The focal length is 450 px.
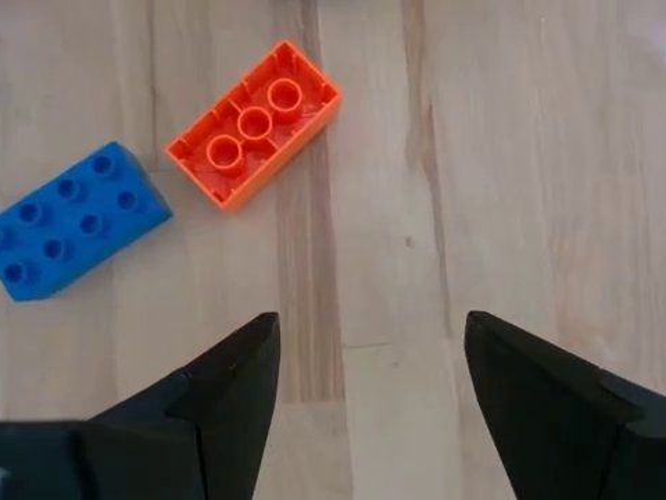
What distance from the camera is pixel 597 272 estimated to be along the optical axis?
0.644 feet

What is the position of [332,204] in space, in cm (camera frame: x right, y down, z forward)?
(0.0, -1.9, 19.2)

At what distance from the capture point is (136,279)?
0.607 feet

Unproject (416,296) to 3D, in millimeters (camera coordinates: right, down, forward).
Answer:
(35, 20, 191)

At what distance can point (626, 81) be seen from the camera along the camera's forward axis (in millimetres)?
204

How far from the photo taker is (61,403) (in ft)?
0.588

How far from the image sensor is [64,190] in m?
0.166

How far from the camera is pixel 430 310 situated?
19.1 cm

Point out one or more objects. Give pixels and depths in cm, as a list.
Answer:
- orange block [253,124]: 17.8 cm

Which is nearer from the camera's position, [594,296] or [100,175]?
[100,175]

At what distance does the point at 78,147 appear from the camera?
0.618 feet

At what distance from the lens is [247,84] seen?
173mm

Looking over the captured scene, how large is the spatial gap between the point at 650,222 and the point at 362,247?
129 mm

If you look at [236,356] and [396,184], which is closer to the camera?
[236,356]

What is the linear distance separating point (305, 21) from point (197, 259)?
0.114 meters

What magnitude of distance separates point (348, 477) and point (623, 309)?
0.453ft

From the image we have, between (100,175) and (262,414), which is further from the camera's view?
(100,175)
